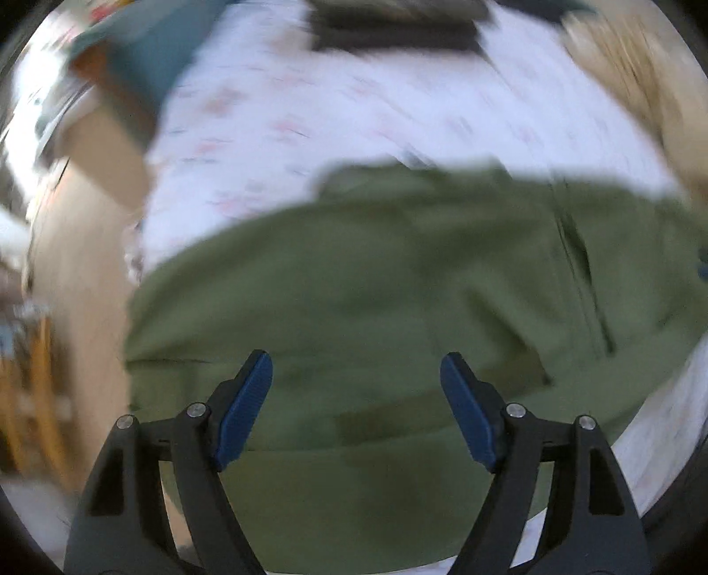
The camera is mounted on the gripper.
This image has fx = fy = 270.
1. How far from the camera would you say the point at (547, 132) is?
Estimated at 24.1 cm.
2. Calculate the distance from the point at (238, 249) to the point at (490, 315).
Straight line: 17.2 cm.
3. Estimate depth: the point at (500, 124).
It's roughly 24.4 cm from the lens.
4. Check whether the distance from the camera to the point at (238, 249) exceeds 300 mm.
no
